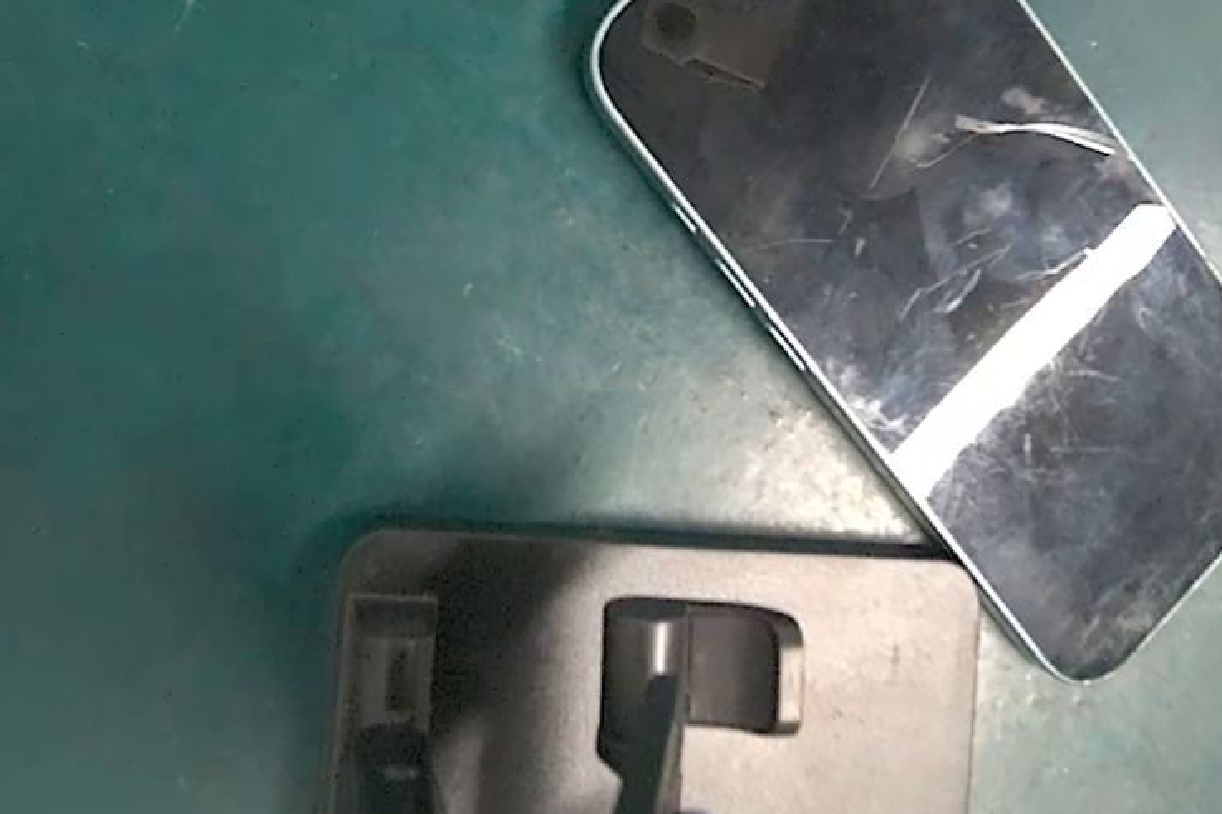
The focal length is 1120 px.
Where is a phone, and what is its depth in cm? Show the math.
Pixel: (859, 118)
Edges: (800, 367), (1115, 130)
Size in pixels = √((1115 - 800)² + (367 - 130)²) = 394 px
Real size ≈ 7.3 cm
Distance = focal length · real size / size in pixels = 1120 · 7.3 / 394 = 20.8 cm
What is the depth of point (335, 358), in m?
0.192
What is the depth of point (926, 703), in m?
0.202
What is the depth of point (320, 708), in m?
0.191
